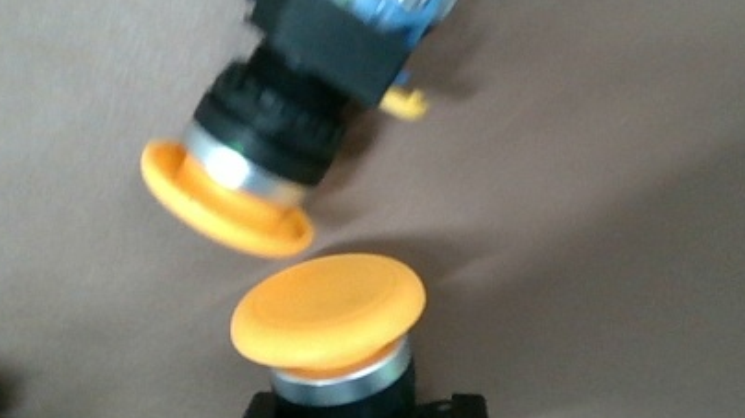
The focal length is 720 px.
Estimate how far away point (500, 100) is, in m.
0.163
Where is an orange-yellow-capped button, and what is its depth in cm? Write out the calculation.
Position in the image: (331, 312)
Edge pixels: (233, 337), (423, 290)
Apparent size = sqrt((423 - 233)^2 + (337 - 290)^2) = 196 px
Actual size: about 3.9 cm
Depth = focal length * actual size / apparent size = 720 * 3.9 / 196 = 14.3 cm
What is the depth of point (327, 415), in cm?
14.1
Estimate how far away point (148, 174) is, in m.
0.136
